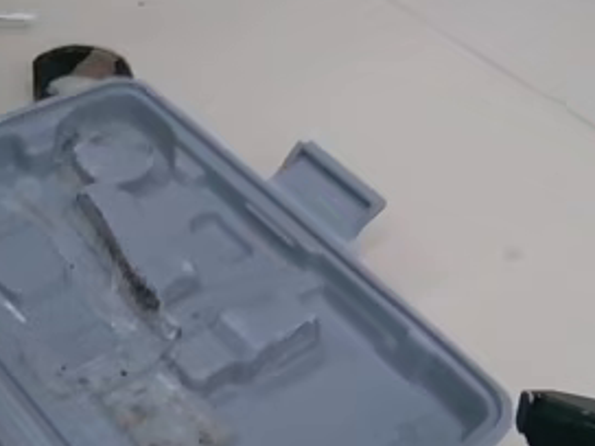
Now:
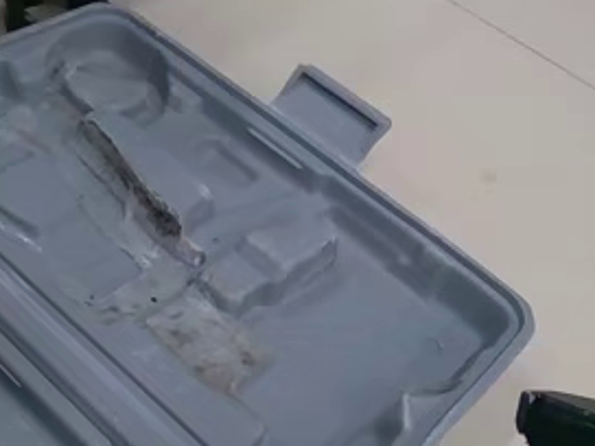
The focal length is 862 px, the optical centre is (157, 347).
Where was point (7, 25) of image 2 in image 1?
[34, 96]
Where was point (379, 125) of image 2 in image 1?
[373, 205]
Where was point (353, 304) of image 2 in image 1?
[327, 387]
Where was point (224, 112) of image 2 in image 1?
[224, 186]
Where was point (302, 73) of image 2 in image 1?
[301, 150]
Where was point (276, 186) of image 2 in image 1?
[266, 263]
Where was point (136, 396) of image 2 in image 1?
out of view
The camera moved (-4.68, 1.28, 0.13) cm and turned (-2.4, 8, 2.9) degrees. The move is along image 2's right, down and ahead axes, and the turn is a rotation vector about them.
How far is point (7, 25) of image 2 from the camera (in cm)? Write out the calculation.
Match in image 1: (34, 96)
Lens distortion: small
Corrected for the turn = (34, 96) rotated by (2.4, -8, -2.9) degrees = (-109, 58)
Disparity in x = -109 - 7 = -116 px
Pixels from centre = -109 - 157 = -266 px
Depth = (focal length * move right - pixels from centre * move ahead) / disparity = (862 * (-4.68) - (-266) * 0.13) / (-116) = (-4034.16 - (-34.58)) / (-116) = -3999.58 / (-116) = 34.5 cm
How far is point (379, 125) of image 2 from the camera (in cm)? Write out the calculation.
Match in image 1: (373, 205)
Lens distortion: small
Corrected for the turn = (373, 205) rotated by (2.4, -8, -2.9) degrees = (242, 164)
Disparity in x = 242 - 379 = -137 px
Pixels from centre = 242 - 157 = 85 px
Depth = (focal length * move right - pixels from centre * move ahead) / disparity = (862 * (-4.68) - 85 * 0.13) / (-137) = (-4034.16 - 11.05) / (-137) = -4045.21 / (-137) = 29.5 cm
